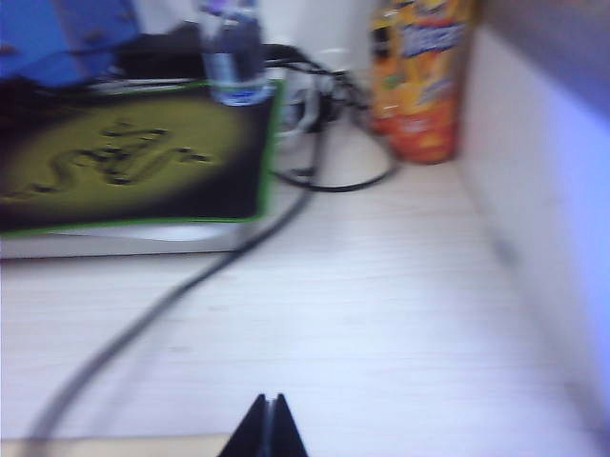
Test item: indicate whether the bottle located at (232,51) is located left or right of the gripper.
left
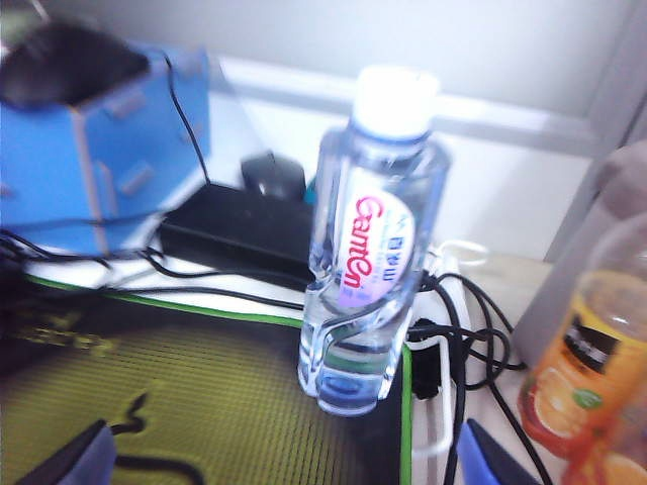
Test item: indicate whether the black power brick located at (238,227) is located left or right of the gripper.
left
